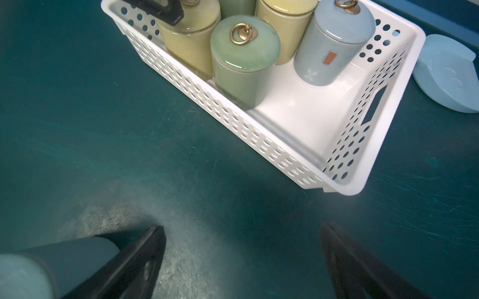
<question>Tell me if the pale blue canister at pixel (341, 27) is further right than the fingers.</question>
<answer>yes</answer>
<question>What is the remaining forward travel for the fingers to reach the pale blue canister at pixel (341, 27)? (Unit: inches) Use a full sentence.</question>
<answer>The axial distance from the jaws to the pale blue canister at pixel (341, 27) is 7.3 inches.</answer>
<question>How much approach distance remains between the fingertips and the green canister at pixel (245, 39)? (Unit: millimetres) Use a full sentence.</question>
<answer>Along the tool axis, the green canister at pixel (245, 39) sits beyond the tool tip by 146 millimetres.</answer>
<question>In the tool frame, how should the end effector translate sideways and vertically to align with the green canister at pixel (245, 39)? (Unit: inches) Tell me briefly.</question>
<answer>You'd move 0.2 inches to the right and 3.9 inches up.</answer>
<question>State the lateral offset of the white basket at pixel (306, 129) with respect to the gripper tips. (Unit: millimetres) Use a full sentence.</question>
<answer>Seen from the wrist camera, the white basket at pixel (306, 129) is offset from the fingertips by 104 millimetres to the right.</answer>
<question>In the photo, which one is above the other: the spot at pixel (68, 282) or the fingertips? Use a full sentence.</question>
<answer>The fingertips appear above the spot at pixel (68, 282) in the photo.</answer>
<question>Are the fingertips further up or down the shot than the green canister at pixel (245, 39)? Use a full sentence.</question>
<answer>The fingertips are further down in the shot.</answer>
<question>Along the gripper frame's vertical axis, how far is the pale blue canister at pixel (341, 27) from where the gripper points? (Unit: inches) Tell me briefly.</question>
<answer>Move the gripper 4.5 inches up.</answer>
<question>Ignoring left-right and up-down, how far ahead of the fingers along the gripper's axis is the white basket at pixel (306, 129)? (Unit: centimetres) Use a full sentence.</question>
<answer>Only counting the approach direction, the white basket at pixel (306, 129) is forward of the fingertip plane by 18.4 centimetres.</answer>
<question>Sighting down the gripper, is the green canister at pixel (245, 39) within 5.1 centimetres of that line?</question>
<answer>no</answer>
